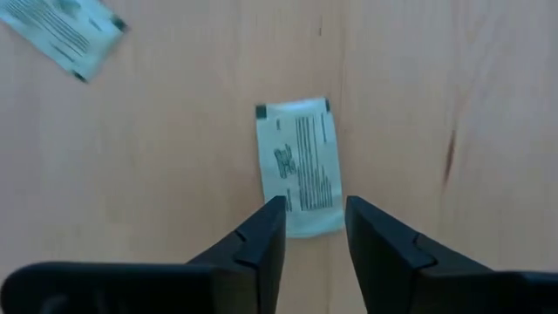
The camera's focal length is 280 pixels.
The camera is separated from the packet located at <300, 166> by 12.7 cm.
The real width of the packet located at <300, 166> is roughly 3.6 cm.
The longest side of the packet located at <300, 166> is approximately 6.1 cm.
